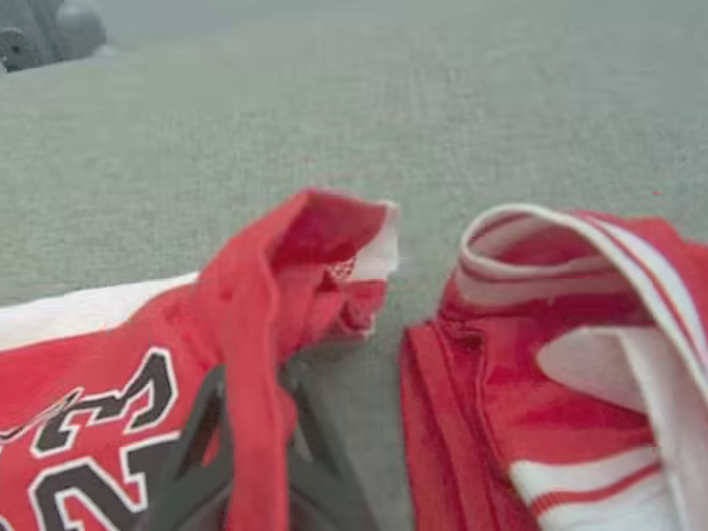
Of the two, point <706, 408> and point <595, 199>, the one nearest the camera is point <706, 408>.
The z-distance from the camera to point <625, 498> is 12.7 centimetres.
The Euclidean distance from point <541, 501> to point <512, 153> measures 13.6 centimetres.
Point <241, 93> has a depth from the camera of 27.1 centimetres.
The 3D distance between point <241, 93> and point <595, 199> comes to 13.9 centimetres.
